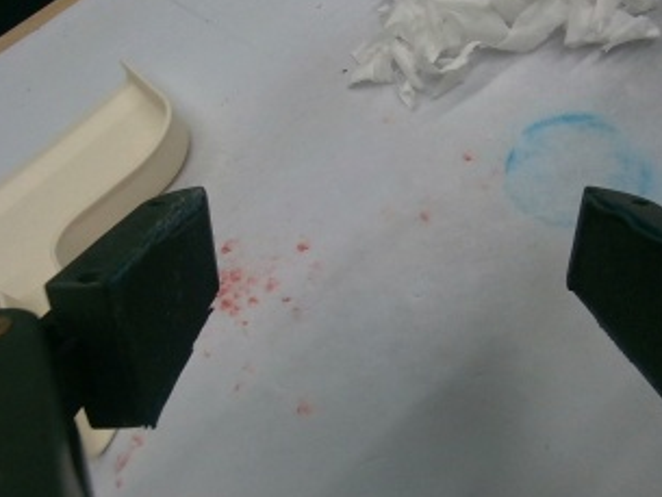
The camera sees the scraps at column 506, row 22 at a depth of 204 mm.
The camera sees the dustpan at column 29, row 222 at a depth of 240 mm.
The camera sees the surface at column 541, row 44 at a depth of 189 mm.
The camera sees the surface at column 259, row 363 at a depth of 158 mm.
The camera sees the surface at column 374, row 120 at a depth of 199 mm.
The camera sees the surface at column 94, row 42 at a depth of 332 mm.
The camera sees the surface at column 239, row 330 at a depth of 167 mm.
